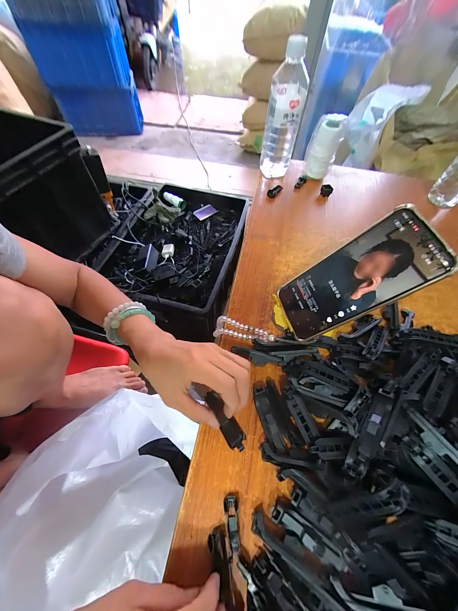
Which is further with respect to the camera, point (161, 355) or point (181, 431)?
point (181, 431)

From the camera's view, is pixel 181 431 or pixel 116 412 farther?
pixel 116 412

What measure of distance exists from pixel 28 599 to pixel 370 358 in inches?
21.75

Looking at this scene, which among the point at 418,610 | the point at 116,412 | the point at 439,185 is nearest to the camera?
the point at 418,610

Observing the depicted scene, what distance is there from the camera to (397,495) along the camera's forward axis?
0.584 feet

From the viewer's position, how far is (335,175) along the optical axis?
542 mm

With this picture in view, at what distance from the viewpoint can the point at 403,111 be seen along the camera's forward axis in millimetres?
701

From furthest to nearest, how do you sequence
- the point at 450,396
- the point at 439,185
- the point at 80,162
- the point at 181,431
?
the point at 80,162, the point at 439,185, the point at 181,431, the point at 450,396

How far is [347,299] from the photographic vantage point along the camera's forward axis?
0.810 ft

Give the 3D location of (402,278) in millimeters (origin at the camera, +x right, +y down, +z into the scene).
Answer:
(168, -27, 213)

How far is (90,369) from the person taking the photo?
0.467 metres

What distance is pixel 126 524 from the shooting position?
37.6cm

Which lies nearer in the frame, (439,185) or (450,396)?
(450,396)

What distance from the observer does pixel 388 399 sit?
236 mm

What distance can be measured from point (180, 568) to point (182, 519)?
32 mm

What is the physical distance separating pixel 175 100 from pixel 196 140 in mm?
725

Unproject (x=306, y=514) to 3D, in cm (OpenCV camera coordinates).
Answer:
(7.6, 20.4, 21.6)

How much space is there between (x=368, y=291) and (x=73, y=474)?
51.8cm

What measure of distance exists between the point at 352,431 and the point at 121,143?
7.881 ft

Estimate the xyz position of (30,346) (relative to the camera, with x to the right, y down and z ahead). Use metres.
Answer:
(-0.169, 0.035, 0.188)

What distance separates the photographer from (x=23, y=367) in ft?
0.636

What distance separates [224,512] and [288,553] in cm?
6.4

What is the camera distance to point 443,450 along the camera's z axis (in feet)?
0.667
